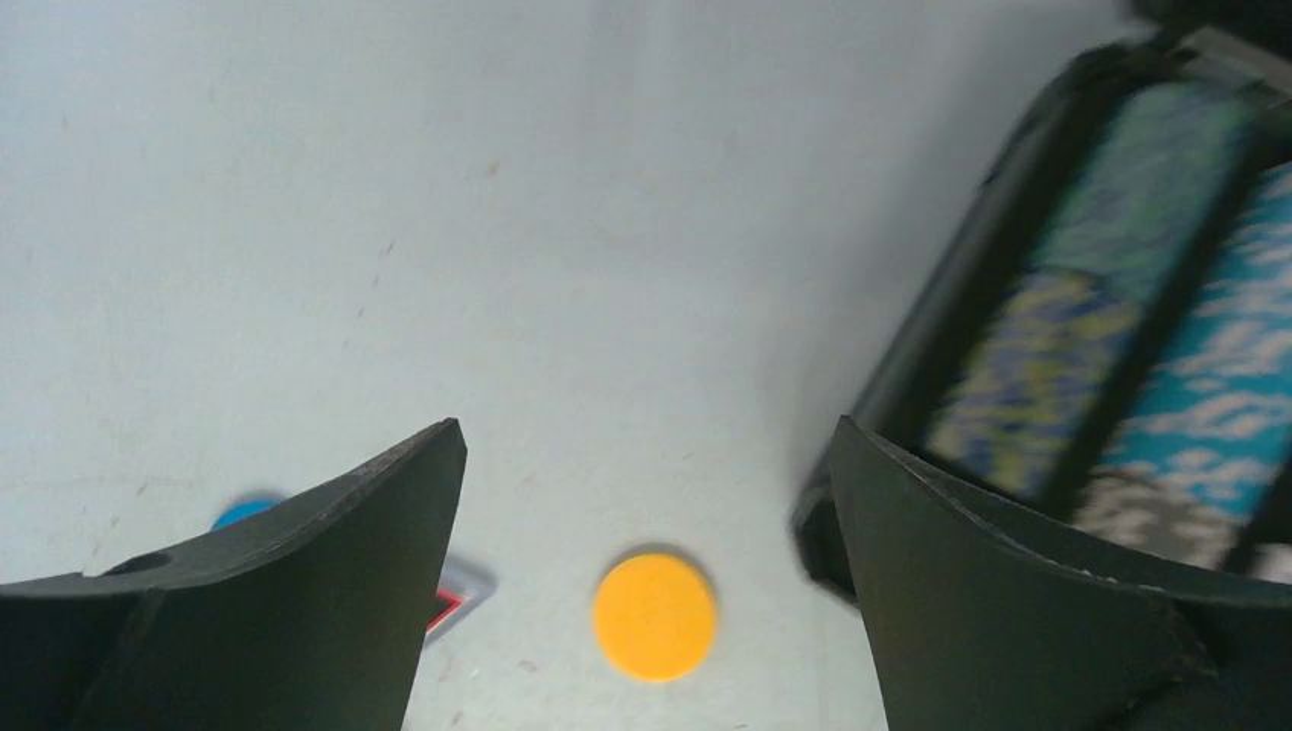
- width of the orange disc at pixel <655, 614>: 2 inches
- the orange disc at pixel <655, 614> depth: 10 inches
